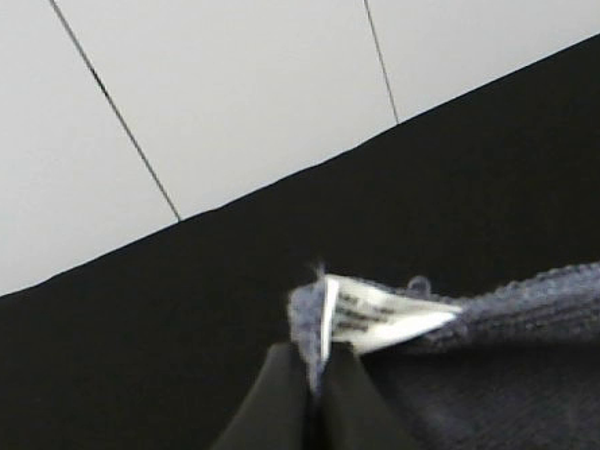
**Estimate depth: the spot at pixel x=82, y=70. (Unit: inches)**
33.9 inches.

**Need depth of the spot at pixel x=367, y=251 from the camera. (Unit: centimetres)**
89.3 centimetres.

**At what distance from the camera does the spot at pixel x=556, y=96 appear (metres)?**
1.047 metres.

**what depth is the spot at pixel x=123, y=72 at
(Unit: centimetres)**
88.1 centimetres.

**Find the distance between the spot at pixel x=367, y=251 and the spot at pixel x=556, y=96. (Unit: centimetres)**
42.3 centimetres.

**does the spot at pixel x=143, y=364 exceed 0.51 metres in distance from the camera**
Yes.

